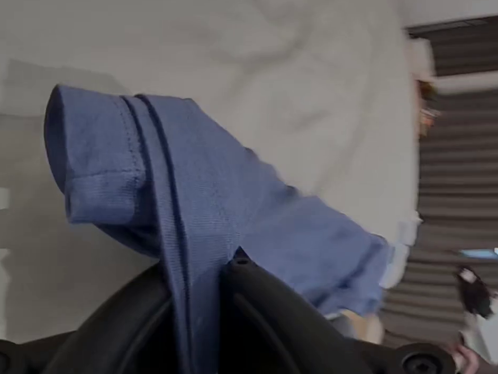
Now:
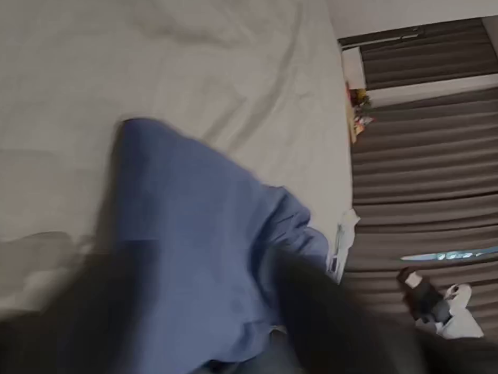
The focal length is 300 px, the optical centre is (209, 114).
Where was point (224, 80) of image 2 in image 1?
[311, 129]
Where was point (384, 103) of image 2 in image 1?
[451, 92]
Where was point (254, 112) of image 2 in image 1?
[331, 145]
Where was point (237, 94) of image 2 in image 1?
[320, 136]
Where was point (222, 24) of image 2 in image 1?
[310, 83]
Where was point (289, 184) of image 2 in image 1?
[355, 194]
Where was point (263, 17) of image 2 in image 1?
[339, 59]
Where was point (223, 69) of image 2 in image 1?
[311, 120]
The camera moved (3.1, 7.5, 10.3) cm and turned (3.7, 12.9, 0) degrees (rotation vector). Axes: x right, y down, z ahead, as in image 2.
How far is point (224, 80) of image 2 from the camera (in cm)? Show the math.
Same point in image 1: (311, 129)
Lens distortion: small
Corrected for the turn = (311, 129) rotated by (-3.7, -12.9, 0) degrees = (240, 147)
Shift in y = 147 - 80 = 67 px
Pixels from centre = 147 - 114 = 33 px
Depth = (focal length · move down - pixels from centre · move ahead) / shift = (300 · 7.5 - 33 · 10.3) / 67 = (2250 - 339.9) / 67 = 1910.1 / 67 = 28.5 cm
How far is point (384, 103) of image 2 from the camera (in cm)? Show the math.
Same point in image 1: (451, 92)
Lens distortion: too large to triangulate
Estimated depth ≈ 330.6 cm
